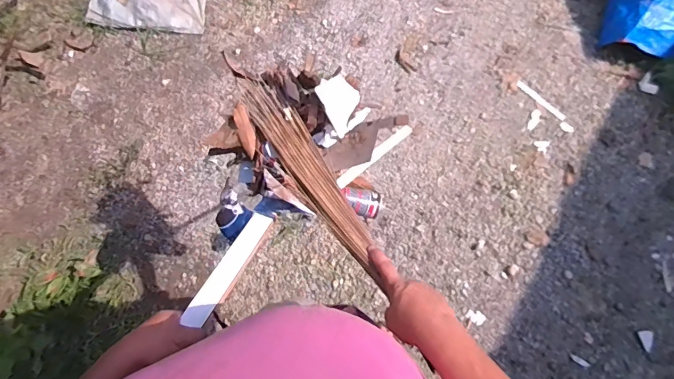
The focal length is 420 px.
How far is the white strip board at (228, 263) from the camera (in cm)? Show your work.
Endpoints: (266, 216), (189, 326)
True size ≈ 21.7 cm
Size in the image = √((266 − 189)² + (326 − 216)²) = 134 px
Distance = focal length × true size / size in the image = 420 × 21.7 / 134 = 68.0 cm
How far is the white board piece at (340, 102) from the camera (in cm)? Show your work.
Endpoints: (320, 80), (347, 131)
True size ≈ 9.8 cm
Size in the image = √((347 − 320)² + (131 − 80)²) = 58 px
Distance = focal length × true size / size in the image = 420 × 9.8 / 58 = 71.0 cm
